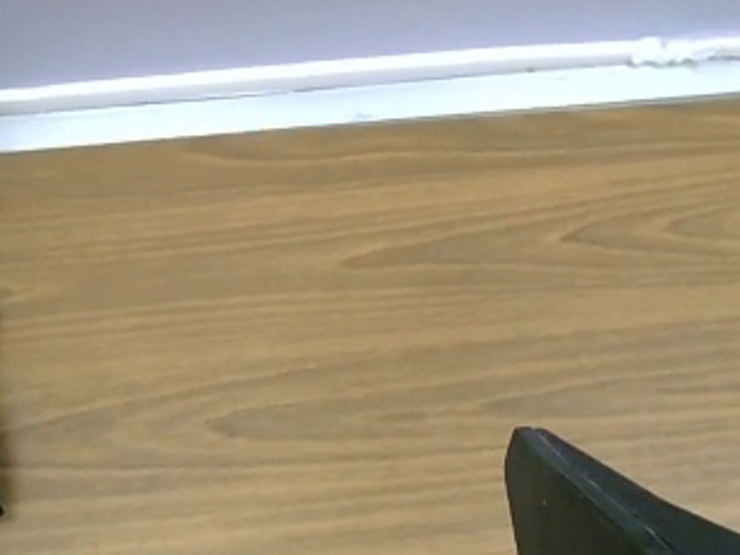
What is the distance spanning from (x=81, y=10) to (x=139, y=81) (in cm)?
4.9

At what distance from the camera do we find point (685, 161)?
1.478 ft

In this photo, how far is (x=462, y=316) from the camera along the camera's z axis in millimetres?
415

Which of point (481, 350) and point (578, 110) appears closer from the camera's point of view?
point (481, 350)

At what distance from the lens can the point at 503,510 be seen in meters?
0.381

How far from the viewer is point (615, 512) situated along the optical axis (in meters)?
0.108

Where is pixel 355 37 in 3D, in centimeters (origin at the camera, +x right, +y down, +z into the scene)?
(-0.8, -11.3, 45.7)

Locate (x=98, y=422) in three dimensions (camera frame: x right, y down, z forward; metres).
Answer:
(-0.114, 0.061, 0.388)

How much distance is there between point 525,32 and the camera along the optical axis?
0.468 meters

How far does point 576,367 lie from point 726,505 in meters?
0.079

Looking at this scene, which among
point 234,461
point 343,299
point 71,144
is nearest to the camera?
point 234,461

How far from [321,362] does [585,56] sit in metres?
0.202

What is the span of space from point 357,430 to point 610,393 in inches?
4.17

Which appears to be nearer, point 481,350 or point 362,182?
point 481,350

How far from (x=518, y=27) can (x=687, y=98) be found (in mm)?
87

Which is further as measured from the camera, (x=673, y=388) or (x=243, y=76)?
(x=243, y=76)

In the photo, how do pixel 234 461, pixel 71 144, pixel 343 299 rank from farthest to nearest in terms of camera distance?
pixel 71 144 > pixel 343 299 > pixel 234 461

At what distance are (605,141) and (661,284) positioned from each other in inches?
2.91

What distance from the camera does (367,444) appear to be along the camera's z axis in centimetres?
39.0

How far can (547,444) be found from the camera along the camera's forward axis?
137mm

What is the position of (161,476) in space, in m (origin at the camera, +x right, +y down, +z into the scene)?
(-0.086, 0.082, 0.380)

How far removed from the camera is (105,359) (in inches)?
15.73

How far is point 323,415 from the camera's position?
1.293ft
